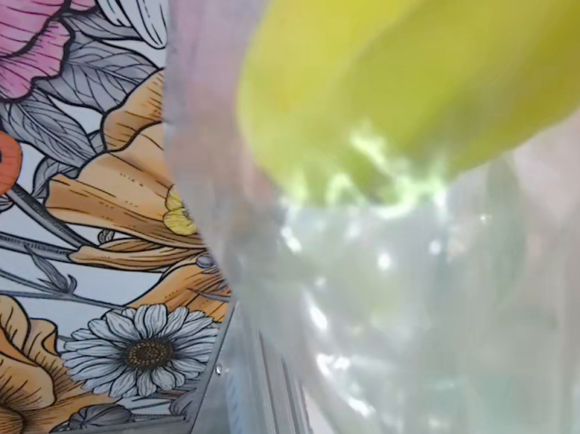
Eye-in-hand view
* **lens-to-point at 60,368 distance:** 494mm
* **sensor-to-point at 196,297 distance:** 460mm
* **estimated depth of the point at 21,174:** 363mm
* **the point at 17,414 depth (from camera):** 525mm
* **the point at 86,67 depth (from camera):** 319mm
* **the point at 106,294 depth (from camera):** 442mm
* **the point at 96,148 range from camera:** 354mm
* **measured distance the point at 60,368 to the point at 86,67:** 273mm
